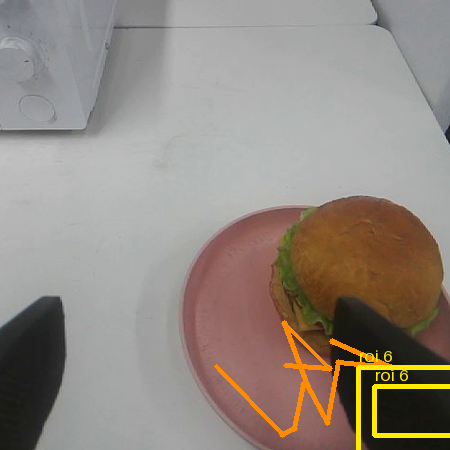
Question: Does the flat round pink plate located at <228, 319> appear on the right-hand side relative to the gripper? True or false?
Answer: true

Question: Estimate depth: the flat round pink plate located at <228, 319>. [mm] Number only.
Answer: 384

